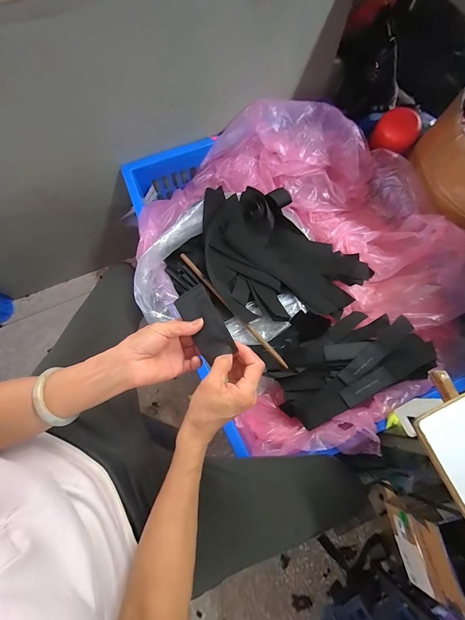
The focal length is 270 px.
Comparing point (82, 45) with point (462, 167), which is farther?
point (462, 167)

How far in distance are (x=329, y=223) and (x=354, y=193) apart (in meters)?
0.096

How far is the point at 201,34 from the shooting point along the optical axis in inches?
23.02

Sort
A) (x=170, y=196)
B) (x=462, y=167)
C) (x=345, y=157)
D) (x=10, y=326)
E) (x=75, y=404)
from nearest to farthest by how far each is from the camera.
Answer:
(x=75, y=404)
(x=462, y=167)
(x=345, y=157)
(x=170, y=196)
(x=10, y=326)

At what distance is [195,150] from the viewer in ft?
2.437

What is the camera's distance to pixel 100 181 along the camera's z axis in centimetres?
72.6

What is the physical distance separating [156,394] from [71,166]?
71.6 cm

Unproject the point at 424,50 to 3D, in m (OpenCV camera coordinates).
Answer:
(0.737, -0.996, 1.048)

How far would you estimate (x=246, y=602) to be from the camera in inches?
30.84

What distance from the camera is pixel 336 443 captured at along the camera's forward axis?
0.509 m

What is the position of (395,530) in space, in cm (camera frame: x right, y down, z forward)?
(41.2, 55.5, 68.9)

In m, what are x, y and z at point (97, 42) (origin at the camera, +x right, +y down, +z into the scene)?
(-0.250, -0.494, 0.504)

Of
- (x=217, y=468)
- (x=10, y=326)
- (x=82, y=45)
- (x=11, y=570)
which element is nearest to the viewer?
(x=11, y=570)

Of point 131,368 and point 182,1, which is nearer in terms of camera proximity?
point 131,368

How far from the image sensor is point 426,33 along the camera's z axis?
3.340 feet

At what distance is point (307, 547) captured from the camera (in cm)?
82.0

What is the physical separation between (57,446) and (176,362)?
190mm

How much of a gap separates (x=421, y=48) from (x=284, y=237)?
43.21 inches

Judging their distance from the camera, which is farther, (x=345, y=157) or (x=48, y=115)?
(x=345, y=157)

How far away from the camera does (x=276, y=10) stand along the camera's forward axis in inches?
22.66

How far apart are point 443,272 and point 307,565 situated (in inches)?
34.92

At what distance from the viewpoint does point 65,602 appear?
0.701ft

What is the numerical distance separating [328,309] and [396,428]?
0.881 ft
